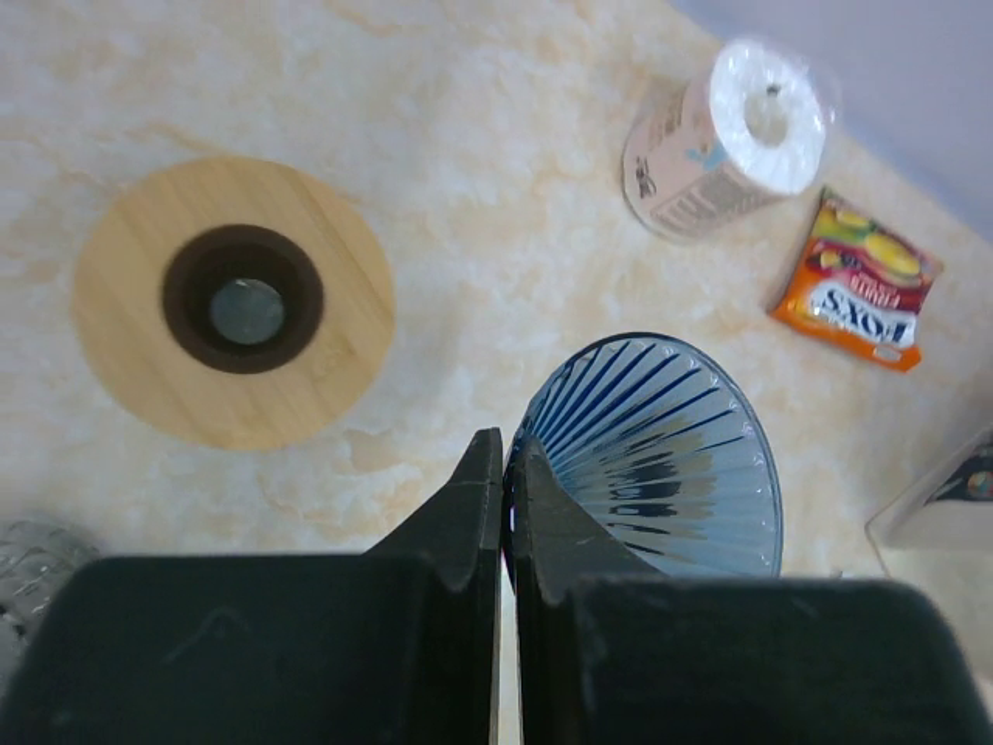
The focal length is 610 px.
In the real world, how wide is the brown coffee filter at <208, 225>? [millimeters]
117 mm
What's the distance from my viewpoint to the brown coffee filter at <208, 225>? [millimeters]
239 mm
